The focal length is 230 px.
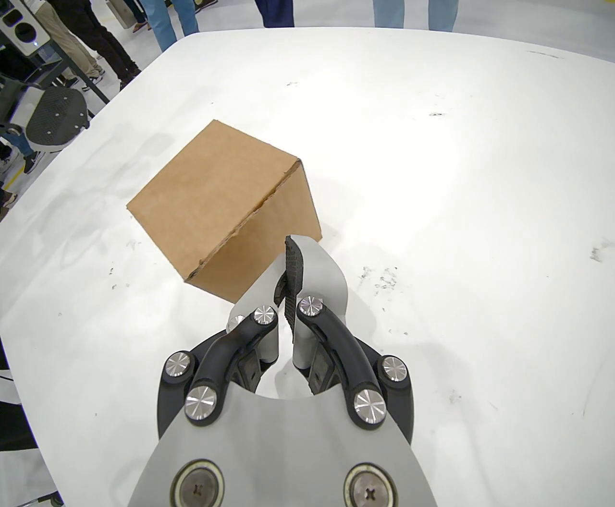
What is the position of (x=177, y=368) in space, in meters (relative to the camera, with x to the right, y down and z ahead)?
(-0.037, 0.038, 0.070)

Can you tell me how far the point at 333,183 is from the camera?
204mm

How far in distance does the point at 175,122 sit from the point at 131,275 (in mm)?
227

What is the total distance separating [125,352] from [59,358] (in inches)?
3.43

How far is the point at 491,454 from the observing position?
0.104m

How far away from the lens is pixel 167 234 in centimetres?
12.3

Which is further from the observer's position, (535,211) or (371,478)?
(535,211)

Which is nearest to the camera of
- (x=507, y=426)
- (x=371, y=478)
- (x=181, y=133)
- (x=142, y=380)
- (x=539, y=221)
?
(x=371, y=478)

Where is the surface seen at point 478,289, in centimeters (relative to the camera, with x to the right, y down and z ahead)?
(11.5, 2.8, 13.9)

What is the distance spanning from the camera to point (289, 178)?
0.391 feet

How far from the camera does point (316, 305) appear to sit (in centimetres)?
8.5

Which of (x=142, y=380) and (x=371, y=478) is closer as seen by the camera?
(x=371, y=478)

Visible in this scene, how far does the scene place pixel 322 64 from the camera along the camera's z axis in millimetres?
285

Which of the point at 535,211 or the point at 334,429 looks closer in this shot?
the point at 334,429

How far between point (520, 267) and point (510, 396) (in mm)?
76

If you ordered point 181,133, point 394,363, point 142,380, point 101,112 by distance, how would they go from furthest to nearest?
point 101,112 > point 181,133 > point 142,380 > point 394,363

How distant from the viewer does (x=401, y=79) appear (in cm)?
23.5

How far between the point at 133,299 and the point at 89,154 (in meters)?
0.310

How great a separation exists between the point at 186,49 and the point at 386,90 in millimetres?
429

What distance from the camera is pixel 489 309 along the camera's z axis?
13.3cm

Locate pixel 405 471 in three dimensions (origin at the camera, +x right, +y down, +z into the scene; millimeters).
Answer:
(24, 50, 47)

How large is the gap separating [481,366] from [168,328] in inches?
8.73

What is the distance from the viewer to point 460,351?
129 millimetres
